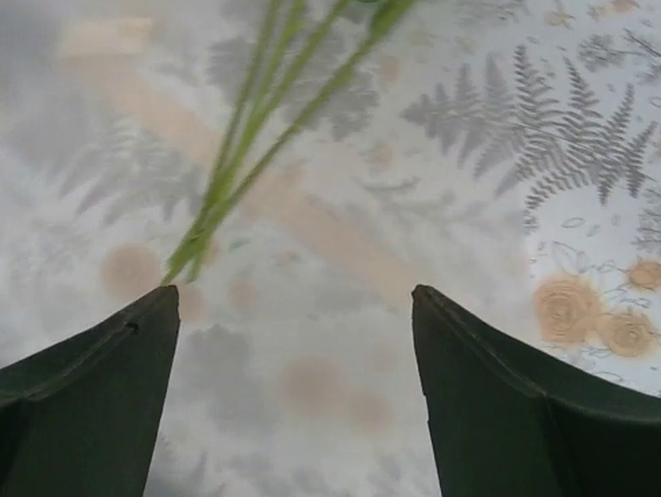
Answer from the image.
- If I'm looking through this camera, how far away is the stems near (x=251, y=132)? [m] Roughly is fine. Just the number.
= 0.36
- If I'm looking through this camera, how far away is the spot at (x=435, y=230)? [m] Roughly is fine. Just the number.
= 0.35
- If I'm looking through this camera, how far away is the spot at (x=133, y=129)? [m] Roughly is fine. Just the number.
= 0.36
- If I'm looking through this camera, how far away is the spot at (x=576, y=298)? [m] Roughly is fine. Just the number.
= 0.35
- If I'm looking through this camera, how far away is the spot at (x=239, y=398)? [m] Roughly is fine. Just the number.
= 0.36
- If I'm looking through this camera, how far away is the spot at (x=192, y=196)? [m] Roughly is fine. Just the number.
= 0.36
